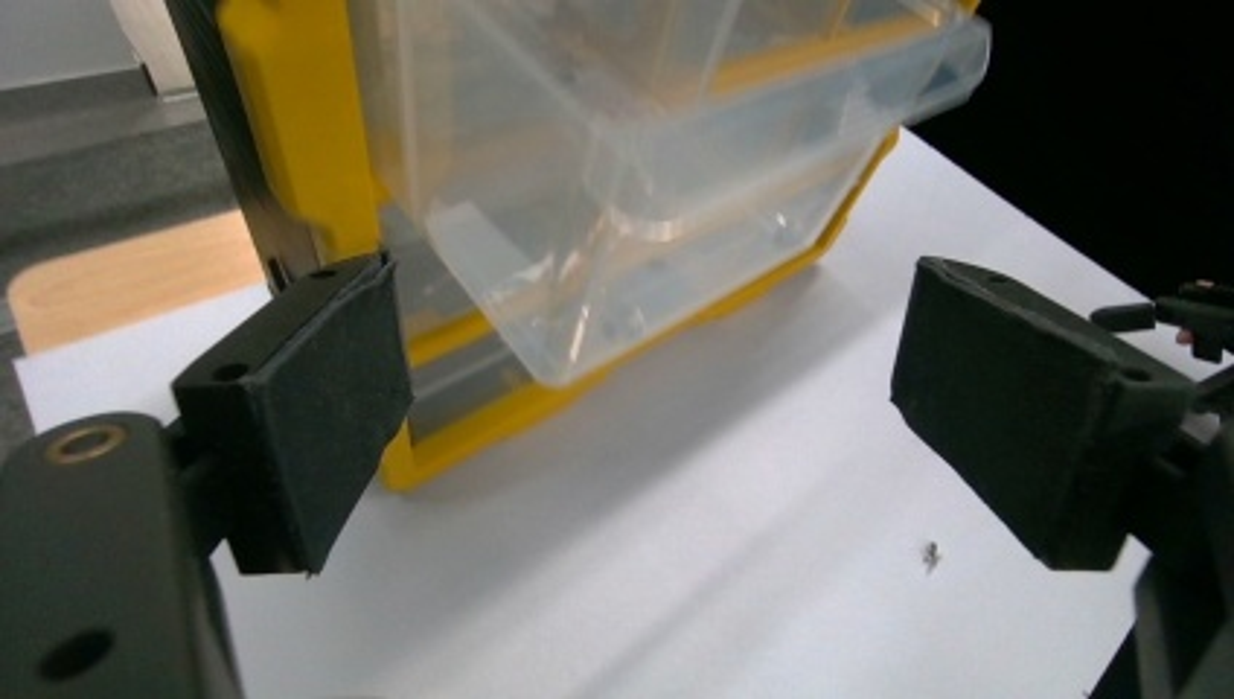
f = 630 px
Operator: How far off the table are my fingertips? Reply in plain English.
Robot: The tips are 26.7 cm up.
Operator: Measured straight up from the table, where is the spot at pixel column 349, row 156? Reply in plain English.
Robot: It's 22.9 cm up.
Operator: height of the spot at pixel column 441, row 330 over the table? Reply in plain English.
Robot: It's 12.1 cm up.
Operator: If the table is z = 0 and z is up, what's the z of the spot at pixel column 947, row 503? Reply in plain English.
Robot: It's 0.0 cm up.
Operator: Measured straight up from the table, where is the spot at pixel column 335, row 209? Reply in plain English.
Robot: It's 21.1 cm up.
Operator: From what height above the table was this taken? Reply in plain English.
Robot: The camera is at 34.7 cm.
